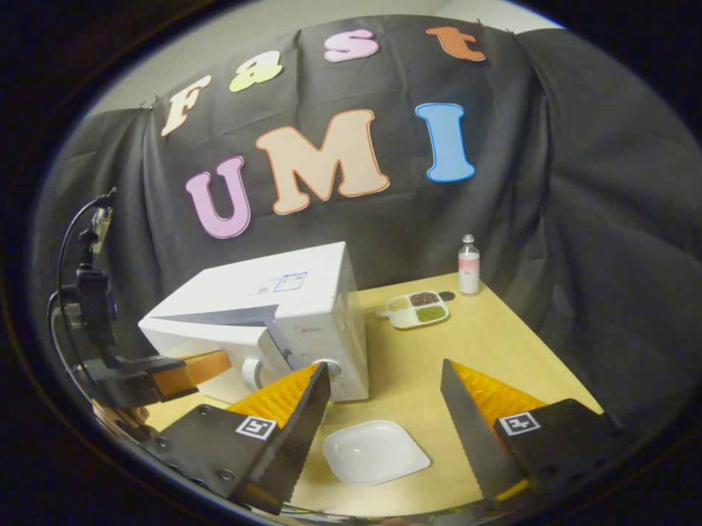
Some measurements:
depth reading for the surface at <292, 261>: 46.2 centimeters
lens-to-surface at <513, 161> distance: 54.0 centimeters
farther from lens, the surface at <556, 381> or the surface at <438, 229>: the surface at <438, 229>
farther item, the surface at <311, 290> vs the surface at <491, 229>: the surface at <491, 229>
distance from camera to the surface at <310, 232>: 71.2 centimeters
